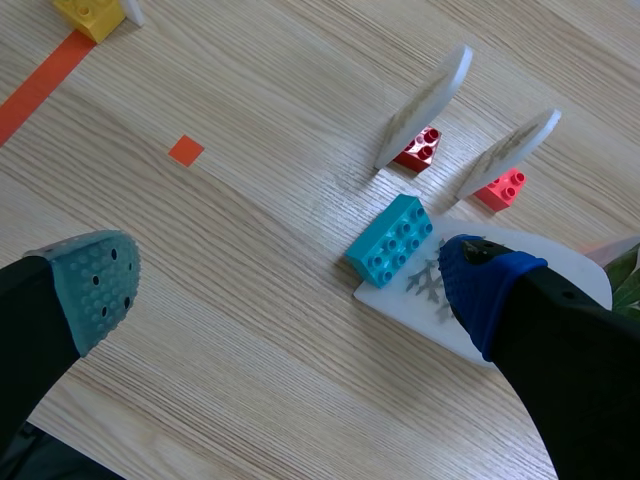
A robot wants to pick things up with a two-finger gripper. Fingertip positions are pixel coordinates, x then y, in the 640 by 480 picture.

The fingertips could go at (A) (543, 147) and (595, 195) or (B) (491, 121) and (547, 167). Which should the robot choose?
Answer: B

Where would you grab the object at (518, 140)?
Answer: [[503, 132], [535, 156]]

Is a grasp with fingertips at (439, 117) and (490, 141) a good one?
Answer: No

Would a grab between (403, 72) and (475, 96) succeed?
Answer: Yes

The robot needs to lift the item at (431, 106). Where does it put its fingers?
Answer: [[415, 85], [458, 105]]

